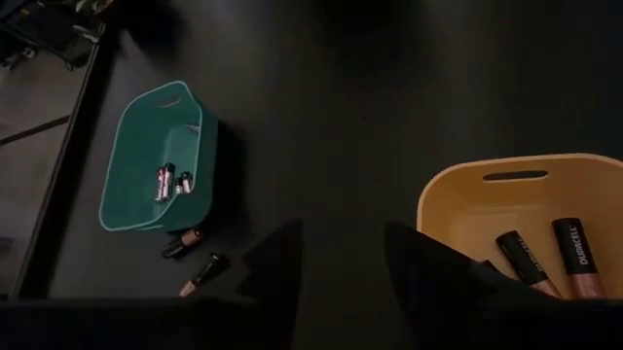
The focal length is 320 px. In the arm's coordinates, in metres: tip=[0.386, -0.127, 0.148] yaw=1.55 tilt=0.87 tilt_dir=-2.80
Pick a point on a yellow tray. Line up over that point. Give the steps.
Yellow tray: pixel (514, 210)
Spot straight below the gripper: (405, 283)
Offset right in the image: about 0.079 m
Offset up in the image: about 0.041 m
Image right, in the arm's axes = (cos(yaw), sin(yaw)) = (cos(1.55), sin(1.55)) = (0.021, 1.000)
Image up, in the arm's axes = (-sin(yaw), cos(yaw)) = (-1.000, 0.021)
Move = offset right * image right + offset up * image up = 0.079 * (0.021, 1.000) + 0.041 * (-1.000, 0.021) = (-0.039, 0.080) m
Target = tip + move = (0.386, -0.127) + (-0.039, 0.080) = (0.347, -0.047) m
Distance to move = sqrt((-0.039)^2 + 0.080^2) = 0.089 m
Lined up before the move (within 0.02 m)? 0.089 >= 0.02, so no
